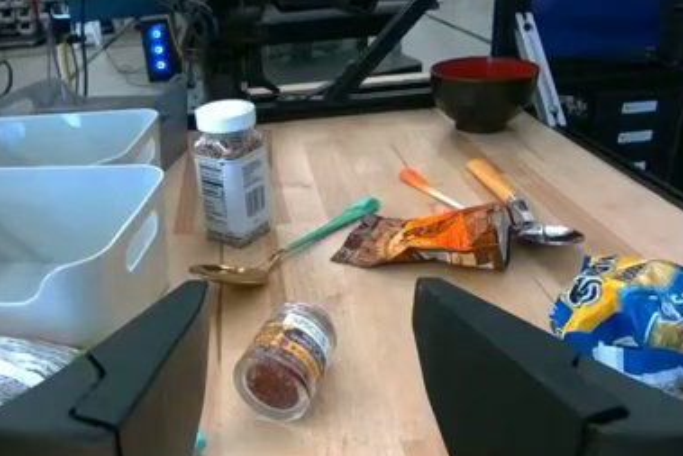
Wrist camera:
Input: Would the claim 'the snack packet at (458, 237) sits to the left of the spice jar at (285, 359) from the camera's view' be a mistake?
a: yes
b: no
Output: a
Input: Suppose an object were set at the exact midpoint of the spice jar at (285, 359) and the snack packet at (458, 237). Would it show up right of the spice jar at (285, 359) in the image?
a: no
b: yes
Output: b
